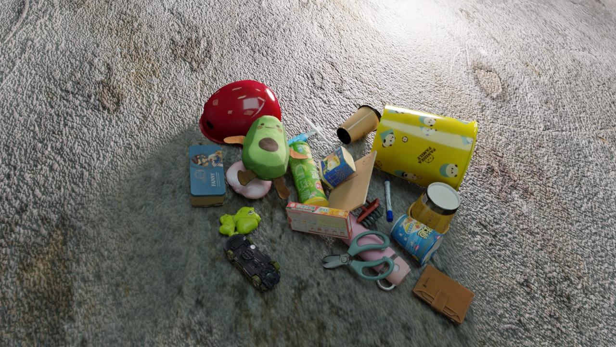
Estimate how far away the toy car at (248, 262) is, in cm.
100.6
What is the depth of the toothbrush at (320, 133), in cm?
134.8
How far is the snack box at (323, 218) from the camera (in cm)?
106.6
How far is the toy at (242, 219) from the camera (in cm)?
107.6
